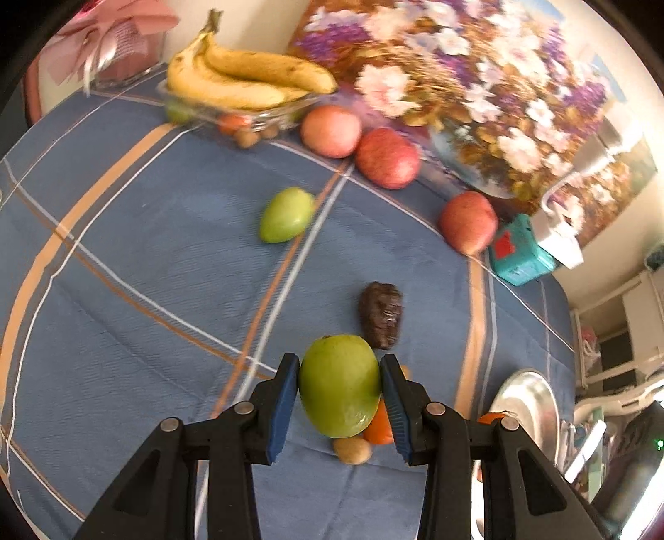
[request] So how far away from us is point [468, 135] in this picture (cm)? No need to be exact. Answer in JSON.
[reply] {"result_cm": 26}
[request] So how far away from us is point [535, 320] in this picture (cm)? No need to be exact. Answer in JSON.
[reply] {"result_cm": 34}
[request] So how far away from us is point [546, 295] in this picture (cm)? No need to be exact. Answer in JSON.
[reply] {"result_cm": 39}
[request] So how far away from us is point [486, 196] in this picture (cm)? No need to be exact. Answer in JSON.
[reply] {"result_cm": 32}
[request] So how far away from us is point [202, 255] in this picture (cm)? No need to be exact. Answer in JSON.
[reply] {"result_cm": 18}
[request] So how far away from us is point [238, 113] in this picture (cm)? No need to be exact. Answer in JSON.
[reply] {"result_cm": 19}
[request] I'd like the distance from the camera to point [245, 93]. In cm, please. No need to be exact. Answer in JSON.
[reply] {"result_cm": 19}
